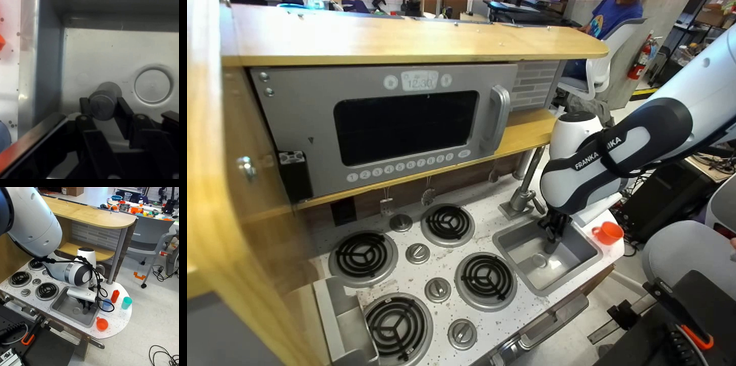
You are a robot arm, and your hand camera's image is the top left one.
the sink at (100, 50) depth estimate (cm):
20.7
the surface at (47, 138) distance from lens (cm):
10.1
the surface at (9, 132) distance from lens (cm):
16.1
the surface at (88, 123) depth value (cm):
12.1
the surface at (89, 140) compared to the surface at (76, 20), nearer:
surface at (89, 140)
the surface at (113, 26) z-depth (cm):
20.3
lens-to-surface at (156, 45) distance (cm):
20.4
